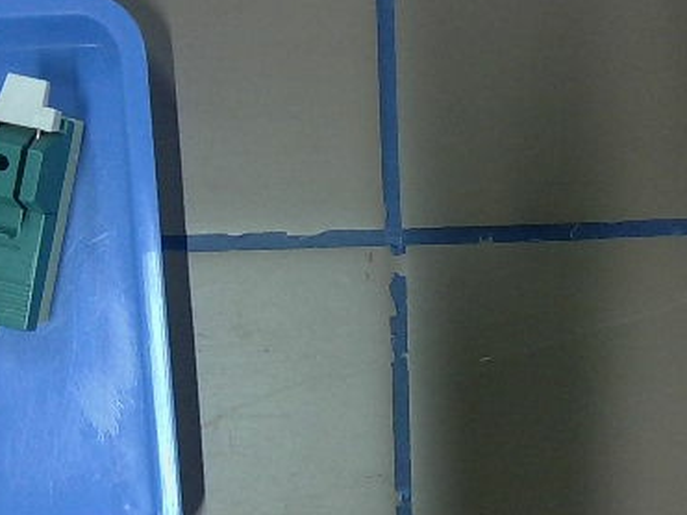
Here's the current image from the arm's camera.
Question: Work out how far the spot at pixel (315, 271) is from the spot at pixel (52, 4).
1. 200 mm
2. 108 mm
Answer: 1. 200 mm

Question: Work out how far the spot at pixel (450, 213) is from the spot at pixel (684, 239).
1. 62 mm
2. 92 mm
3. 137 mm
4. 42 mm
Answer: 3. 137 mm

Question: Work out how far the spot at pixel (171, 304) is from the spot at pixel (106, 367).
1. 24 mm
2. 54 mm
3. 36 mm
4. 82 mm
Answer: 2. 54 mm

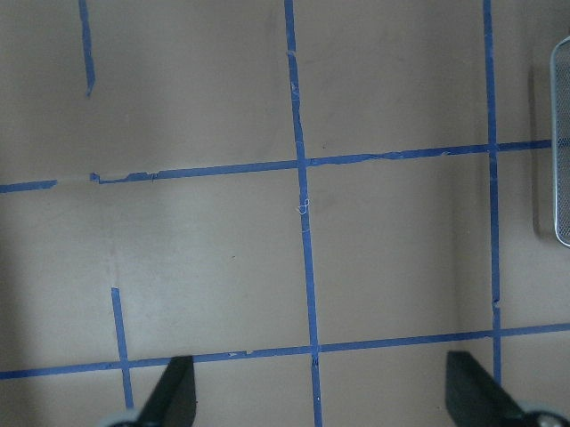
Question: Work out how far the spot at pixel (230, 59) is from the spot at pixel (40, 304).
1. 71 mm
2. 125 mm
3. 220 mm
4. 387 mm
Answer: 4. 387 mm

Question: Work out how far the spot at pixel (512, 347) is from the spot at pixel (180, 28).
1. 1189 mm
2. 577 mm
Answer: 2. 577 mm

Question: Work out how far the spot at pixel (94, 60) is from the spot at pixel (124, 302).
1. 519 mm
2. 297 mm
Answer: 2. 297 mm

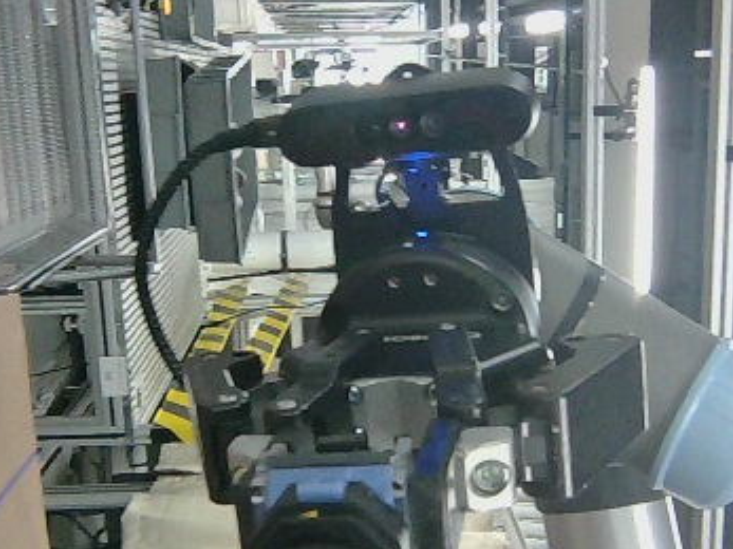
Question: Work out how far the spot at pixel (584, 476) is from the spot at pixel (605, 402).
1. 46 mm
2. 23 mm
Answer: 2. 23 mm

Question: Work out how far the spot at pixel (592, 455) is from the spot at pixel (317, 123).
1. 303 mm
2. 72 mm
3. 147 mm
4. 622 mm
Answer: 3. 147 mm

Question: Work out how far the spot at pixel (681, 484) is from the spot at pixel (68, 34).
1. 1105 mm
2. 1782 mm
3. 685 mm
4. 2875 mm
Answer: 3. 685 mm

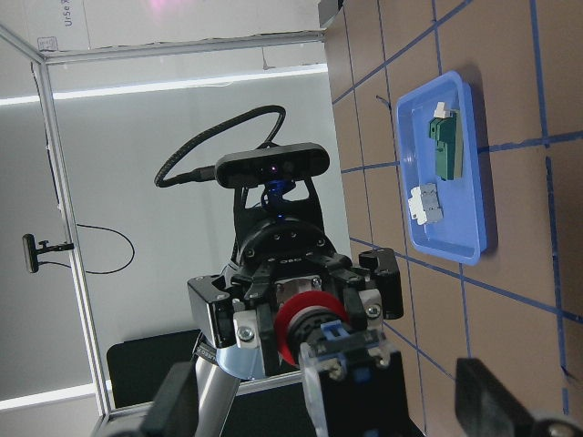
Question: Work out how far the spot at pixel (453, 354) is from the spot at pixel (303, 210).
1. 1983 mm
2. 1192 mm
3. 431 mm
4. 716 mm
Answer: 4. 716 mm

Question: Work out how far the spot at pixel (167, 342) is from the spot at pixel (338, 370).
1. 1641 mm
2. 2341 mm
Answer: 2. 2341 mm

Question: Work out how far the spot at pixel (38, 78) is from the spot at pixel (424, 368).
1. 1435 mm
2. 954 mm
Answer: 1. 1435 mm

